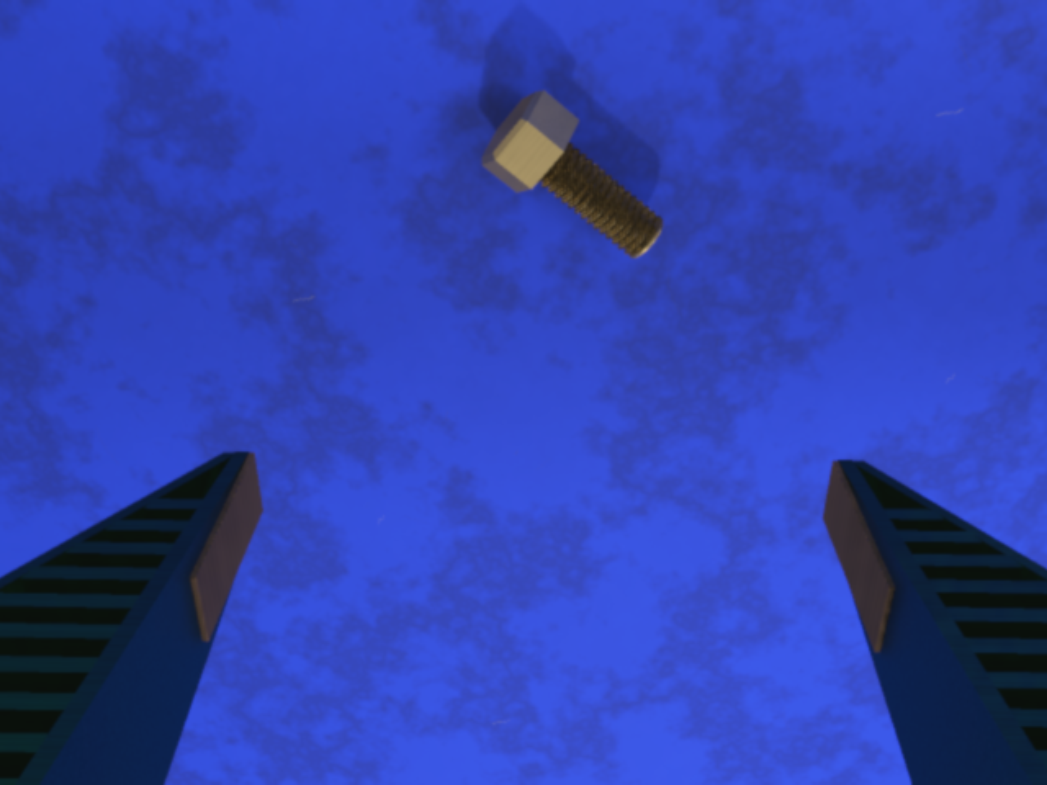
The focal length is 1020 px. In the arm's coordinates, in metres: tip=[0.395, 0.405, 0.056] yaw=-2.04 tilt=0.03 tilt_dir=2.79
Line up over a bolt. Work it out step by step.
Bolt: at (566, 172)
Spot straight below the gripper: (544, 222)
Error right in the picture ≈ 0.005 m
Error up in the picture ≈ 0.017 m
Picture right, in the arm's axes = (cos(yaw), sin(yaw)) = (cos(-2.04), sin(-2.04)) = (-0.452, -0.892)
Picture up, in the arm's axes = (-sin(yaw), cos(yaw)) = (0.892, -0.452)
Move = error right × picture right + error up × picture up = 0.005 × (-0.452, -0.892) + 0.017 × (0.892, -0.452) = (0.013, -0.012) m
Target = tip + move = (0.395, 0.405) + (0.013, -0.012) = (0.408, 0.393) m
Length of the move = √(0.013² + (-0.012)²) = 0.018 m
Already lined up (within 0.02 m)? 0.018 < 0.02, so yes
